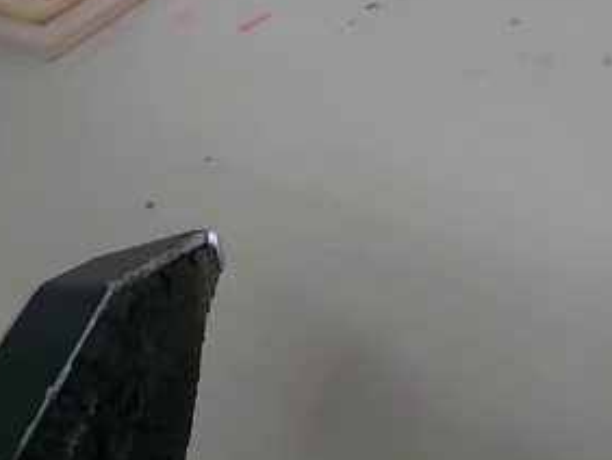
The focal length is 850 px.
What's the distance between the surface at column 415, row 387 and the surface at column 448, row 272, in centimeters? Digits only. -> 3
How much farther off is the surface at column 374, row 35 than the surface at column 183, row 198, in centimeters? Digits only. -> 4
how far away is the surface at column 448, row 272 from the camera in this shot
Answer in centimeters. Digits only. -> 15
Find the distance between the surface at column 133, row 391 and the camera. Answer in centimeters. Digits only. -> 8
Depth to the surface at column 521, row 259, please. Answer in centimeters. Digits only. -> 15
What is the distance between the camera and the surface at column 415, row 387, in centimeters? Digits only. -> 13
